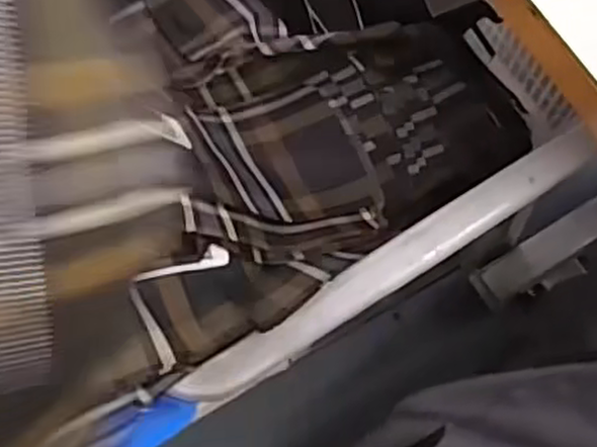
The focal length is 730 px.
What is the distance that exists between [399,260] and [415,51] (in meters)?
0.186

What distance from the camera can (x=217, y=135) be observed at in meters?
0.517

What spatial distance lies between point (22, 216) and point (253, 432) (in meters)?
0.706

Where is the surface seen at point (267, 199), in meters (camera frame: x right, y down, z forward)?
(-0.017, -0.017, 0.483)

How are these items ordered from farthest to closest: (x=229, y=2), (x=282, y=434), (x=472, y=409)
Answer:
(x=282, y=434) > (x=229, y=2) > (x=472, y=409)

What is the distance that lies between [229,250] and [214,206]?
1.04 inches

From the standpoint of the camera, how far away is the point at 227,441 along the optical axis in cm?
91.2

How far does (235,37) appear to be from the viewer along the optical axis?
53.9 centimetres

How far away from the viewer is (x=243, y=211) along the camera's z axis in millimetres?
452

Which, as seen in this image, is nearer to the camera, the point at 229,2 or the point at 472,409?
the point at 472,409

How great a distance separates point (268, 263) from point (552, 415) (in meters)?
0.186

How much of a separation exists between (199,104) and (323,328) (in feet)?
0.667

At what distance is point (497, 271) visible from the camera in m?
0.993

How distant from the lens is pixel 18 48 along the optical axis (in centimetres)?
23.9

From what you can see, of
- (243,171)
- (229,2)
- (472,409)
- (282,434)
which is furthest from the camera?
(282,434)

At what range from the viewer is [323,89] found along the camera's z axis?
1.782ft

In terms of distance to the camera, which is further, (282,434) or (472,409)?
(282,434)

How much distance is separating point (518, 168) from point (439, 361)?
681 millimetres

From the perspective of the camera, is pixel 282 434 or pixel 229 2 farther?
pixel 282 434

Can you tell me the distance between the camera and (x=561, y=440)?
1.383ft

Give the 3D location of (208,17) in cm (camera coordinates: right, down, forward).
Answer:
(-6.6, -15.7, 55.9)

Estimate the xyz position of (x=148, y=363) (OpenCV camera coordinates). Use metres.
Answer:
(-0.064, 0.060, 0.359)

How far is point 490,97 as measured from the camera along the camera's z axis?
579 millimetres
